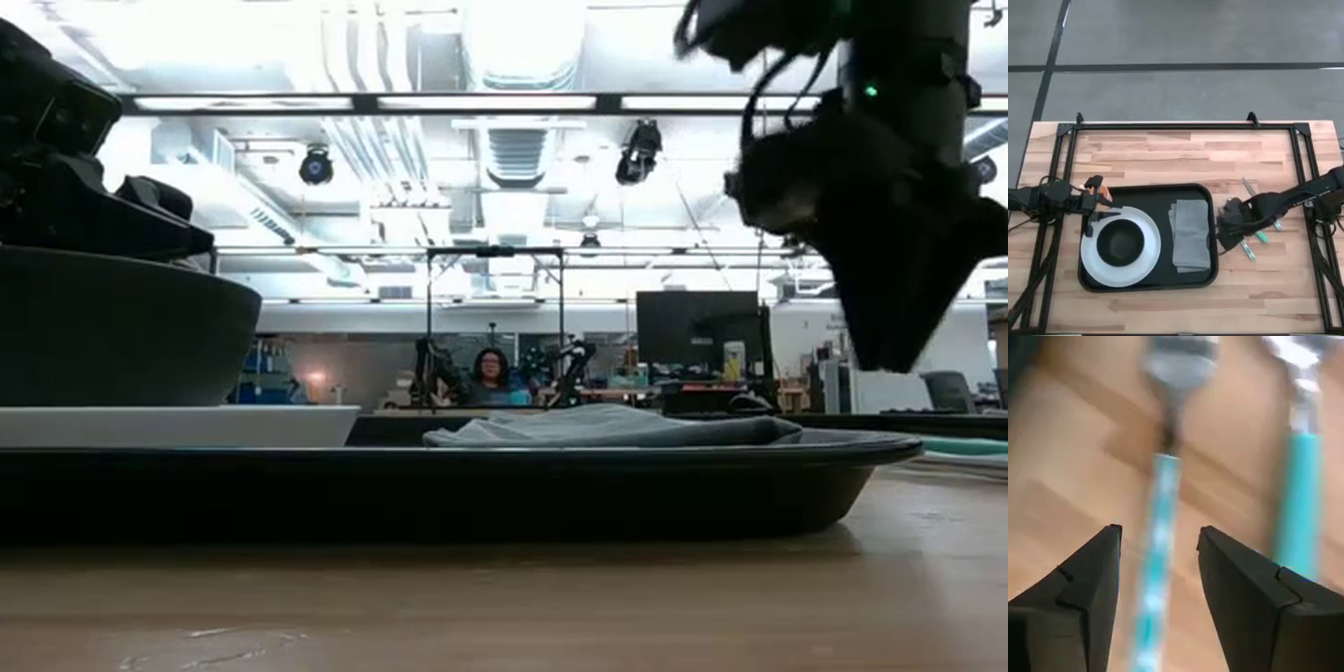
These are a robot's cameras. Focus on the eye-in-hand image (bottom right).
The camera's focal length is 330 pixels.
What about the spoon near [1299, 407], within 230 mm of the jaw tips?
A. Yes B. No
A. Yes
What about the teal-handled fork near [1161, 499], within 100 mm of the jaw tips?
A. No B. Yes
B. Yes
